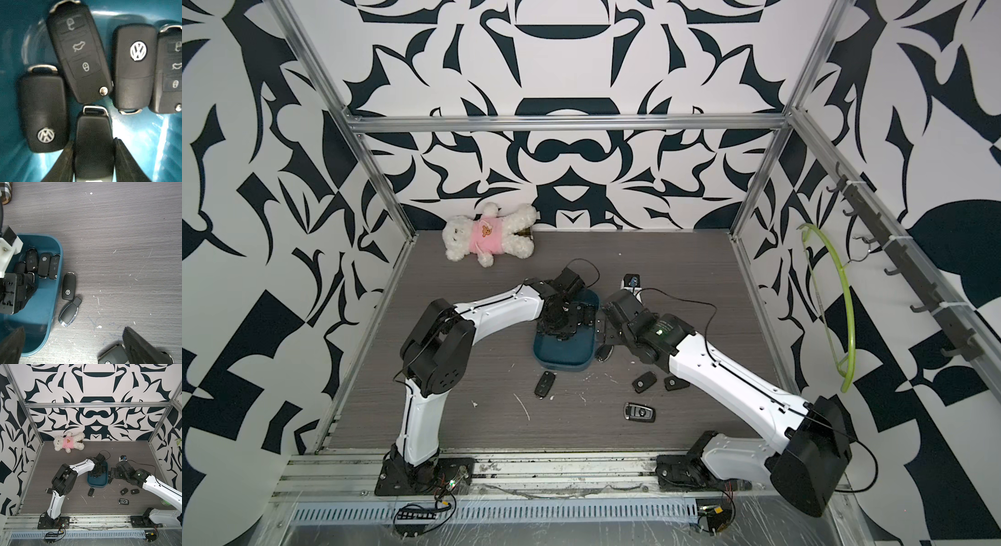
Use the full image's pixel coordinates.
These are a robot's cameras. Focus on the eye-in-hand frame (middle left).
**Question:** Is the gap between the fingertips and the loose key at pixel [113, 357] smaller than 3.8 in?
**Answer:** No.

